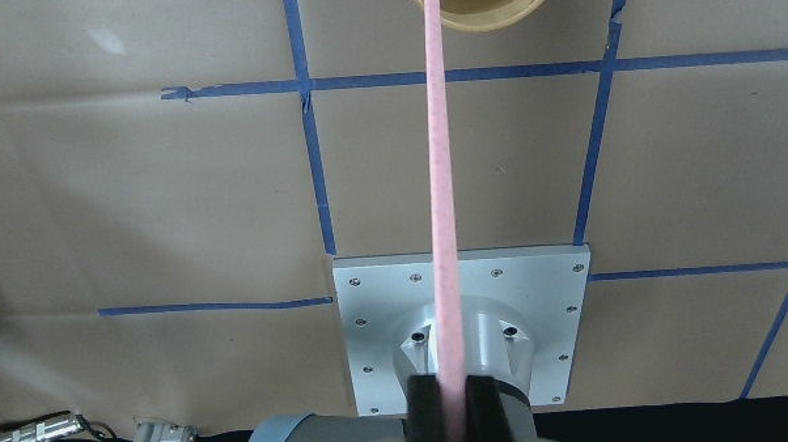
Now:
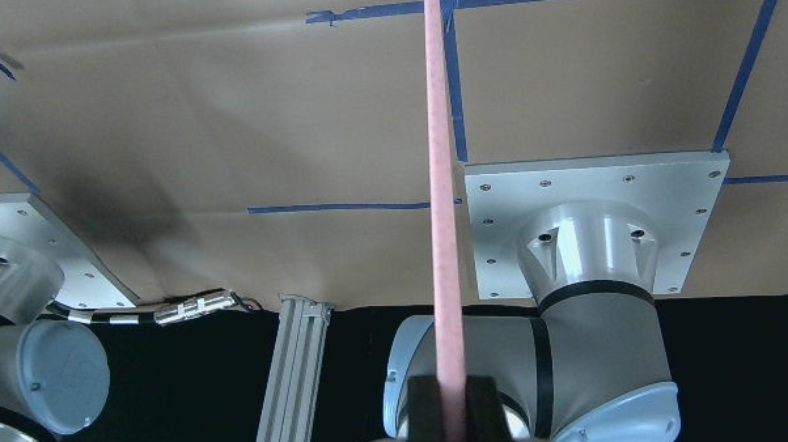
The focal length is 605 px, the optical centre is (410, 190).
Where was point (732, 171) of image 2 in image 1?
[595, 266]
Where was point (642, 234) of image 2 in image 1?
[514, 332]
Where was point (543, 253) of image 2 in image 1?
[417, 355]
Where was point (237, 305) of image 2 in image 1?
[84, 431]
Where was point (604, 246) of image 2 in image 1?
[476, 342]
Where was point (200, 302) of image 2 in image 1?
[40, 428]
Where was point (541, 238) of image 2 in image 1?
[414, 338]
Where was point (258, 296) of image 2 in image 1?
[110, 420]
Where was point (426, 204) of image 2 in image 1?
[294, 302]
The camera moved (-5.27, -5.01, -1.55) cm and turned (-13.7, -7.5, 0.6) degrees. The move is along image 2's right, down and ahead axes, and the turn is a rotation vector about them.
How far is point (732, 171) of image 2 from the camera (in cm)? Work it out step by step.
Same point in image 1: (595, 266)
Lens distortion: small
With the camera's turn undone = (595, 266) rotated by (13.7, 7.5, -0.6) degrees = (686, 118)
Disparity in y = 118 − 171 = -53 px
Pixels from centre = 118 − 190 = -72 px
Depth = (focal length × move down − pixels from centre × move ahead) ÷ disparity = (605 × (-5.01) − (-72) × (-1.55)) ÷ (-53) = (-3031.05 − 111.6) ÷ (-53) = -3142.65 ÷ (-53) = 59.3 cm
